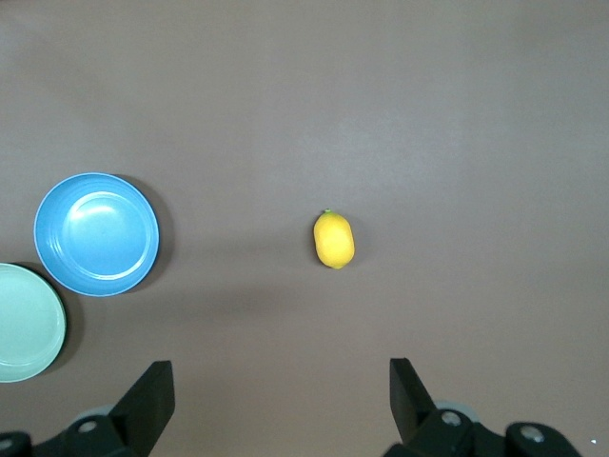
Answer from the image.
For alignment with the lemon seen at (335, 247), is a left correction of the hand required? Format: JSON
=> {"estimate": false}
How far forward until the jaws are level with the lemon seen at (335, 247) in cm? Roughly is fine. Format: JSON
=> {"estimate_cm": 39}
